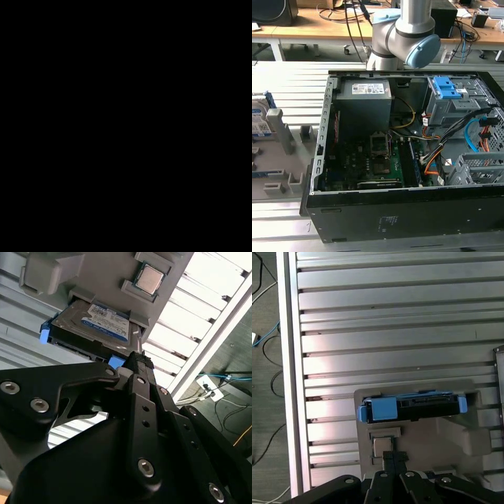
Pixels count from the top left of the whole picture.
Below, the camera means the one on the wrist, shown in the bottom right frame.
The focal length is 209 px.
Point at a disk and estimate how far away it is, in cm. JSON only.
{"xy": [410, 407], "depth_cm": 22.3}
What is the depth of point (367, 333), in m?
0.384
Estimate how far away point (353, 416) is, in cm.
37.7
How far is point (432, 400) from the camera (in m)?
0.225
